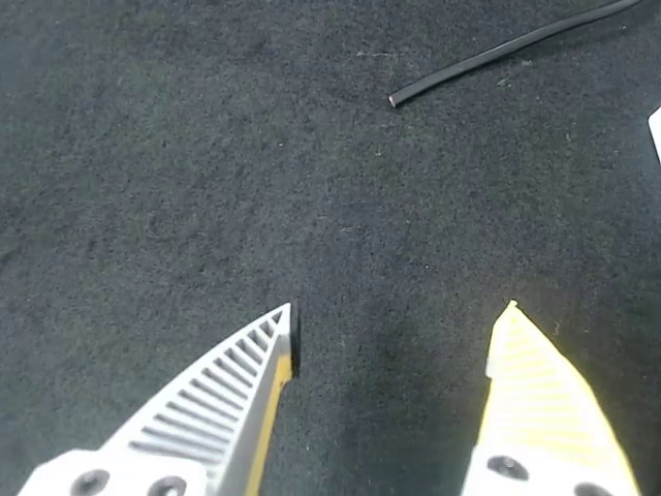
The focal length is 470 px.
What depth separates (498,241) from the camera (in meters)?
0.168

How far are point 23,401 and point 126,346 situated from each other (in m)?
0.039

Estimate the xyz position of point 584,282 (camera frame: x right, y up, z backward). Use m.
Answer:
(0.091, -0.014, -0.162)

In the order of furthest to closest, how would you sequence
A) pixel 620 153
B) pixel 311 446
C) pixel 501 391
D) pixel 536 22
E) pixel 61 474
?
pixel 536 22
pixel 620 153
pixel 311 446
pixel 501 391
pixel 61 474

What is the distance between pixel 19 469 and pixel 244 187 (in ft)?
0.398

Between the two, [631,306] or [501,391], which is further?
[631,306]

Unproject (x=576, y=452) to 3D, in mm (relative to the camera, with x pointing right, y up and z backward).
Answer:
(46, -37, -83)

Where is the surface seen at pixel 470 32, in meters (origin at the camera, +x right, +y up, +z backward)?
(0.063, 0.088, -0.197)

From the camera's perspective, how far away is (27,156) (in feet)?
0.626

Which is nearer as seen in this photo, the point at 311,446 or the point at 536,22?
the point at 311,446

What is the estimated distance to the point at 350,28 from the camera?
0.201m

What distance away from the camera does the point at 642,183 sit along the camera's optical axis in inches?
6.75

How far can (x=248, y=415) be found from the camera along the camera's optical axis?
88 mm

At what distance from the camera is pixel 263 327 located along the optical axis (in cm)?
11.6

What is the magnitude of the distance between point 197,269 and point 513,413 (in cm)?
11.5

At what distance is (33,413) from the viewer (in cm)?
15.9

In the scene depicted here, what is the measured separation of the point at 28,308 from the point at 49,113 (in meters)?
0.083

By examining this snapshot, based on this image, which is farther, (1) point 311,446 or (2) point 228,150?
(2) point 228,150

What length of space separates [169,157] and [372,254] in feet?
0.292

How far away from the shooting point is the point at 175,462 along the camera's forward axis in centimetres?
7.3

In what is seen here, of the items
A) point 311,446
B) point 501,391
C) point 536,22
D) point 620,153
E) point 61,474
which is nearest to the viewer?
point 61,474

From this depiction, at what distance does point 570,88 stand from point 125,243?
0.597 ft

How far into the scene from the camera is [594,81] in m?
0.186
